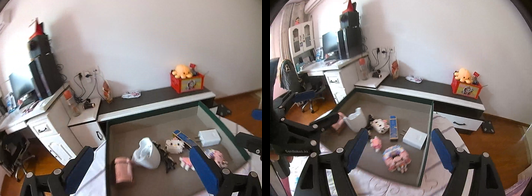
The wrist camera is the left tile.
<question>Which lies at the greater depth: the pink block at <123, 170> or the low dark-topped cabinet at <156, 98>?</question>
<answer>The low dark-topped cabinet</answer>
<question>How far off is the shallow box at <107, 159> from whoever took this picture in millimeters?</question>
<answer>216 mm</answer>
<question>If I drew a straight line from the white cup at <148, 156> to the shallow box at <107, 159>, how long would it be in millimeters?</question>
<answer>83 mm</answer>
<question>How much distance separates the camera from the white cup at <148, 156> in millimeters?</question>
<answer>205 mm</answer>
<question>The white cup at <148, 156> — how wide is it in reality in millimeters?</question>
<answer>55 mm</answer>
